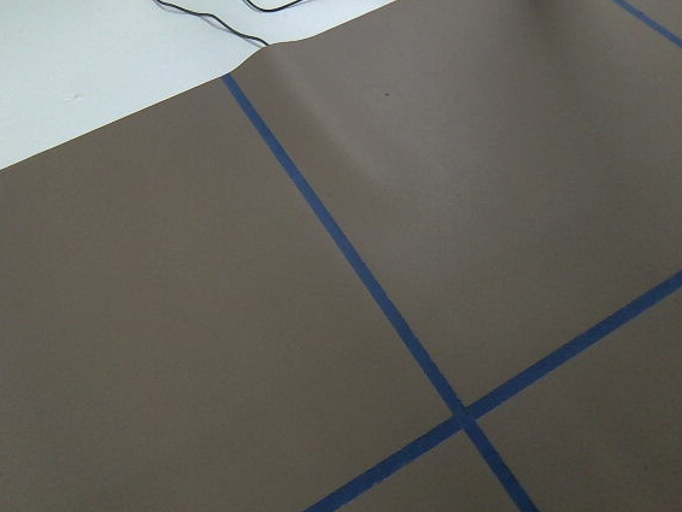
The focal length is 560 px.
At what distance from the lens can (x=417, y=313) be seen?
1.353 ft

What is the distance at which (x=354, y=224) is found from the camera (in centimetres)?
45.7

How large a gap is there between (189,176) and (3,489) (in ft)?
0.890

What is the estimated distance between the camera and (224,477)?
363 mm

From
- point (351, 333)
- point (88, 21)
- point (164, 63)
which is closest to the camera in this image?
point (351, 333)

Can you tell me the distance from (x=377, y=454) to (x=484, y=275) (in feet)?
0.508

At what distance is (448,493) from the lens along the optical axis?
349 mm

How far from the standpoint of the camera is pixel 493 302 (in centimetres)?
41.3

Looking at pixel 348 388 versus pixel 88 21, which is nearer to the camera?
pixel 348 388

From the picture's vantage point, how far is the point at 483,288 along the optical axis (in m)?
0.419

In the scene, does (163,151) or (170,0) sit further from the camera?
(170,0)

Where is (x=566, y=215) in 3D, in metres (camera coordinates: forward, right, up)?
(0.447, 0.181, 0.033)

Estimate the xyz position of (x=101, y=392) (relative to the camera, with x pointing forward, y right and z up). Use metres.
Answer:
(0.398, -0.169, -0.096)

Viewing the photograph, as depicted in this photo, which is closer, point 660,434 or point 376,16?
point 660,434

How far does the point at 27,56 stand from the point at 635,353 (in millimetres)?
812

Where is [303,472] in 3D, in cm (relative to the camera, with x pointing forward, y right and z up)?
(36.1, -2.4, -13.9)

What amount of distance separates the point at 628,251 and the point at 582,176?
76 millimetres

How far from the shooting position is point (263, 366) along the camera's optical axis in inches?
15.72

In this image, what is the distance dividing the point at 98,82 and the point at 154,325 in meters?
0.445

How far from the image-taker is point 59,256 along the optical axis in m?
0.461

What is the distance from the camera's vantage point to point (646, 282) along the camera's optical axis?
1.353ft

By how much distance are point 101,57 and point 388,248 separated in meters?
0.541

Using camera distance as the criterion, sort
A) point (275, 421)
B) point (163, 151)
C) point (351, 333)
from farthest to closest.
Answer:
point (163, 151) → point (351, 333) → point (275, 421)
